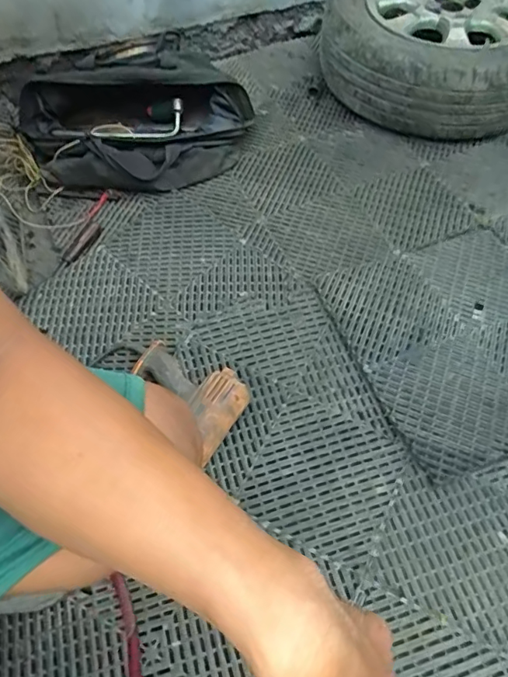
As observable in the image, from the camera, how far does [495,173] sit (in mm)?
1041

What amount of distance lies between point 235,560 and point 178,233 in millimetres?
777

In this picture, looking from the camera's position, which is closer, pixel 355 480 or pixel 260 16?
pixel 355 480

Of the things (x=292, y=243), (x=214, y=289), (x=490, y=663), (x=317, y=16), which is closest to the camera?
(x=490, y=663)

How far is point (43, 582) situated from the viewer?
35.2cm

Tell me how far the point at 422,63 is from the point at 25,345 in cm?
99.3

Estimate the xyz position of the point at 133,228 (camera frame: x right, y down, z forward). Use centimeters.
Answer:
(-23.8, -21.7, 96.2)

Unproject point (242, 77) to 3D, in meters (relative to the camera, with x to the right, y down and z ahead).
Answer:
(-0.028, -0.659, 1.228)

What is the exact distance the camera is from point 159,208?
992 mm

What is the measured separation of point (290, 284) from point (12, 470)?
67.0 centimetres

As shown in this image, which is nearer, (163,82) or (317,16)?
(163,82)

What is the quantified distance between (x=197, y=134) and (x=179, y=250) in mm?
320

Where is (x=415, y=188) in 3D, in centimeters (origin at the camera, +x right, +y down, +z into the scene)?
(34.4, -32.1, 104.0)

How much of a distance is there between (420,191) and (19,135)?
86.3cm

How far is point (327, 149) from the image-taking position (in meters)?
1.096

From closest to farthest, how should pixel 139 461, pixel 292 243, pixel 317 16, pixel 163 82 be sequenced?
pixel 139 461 < pixel 292 243 < pixel 163 82 < pixel 317 16

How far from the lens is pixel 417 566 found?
0.654m

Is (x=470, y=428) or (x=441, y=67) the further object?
(x=441, y=67)

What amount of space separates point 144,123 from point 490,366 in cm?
90.2

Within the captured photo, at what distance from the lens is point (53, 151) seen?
1.004m

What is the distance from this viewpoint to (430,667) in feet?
1.947

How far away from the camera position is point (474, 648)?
0.602 meters

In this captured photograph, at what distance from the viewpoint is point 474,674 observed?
0.586 m
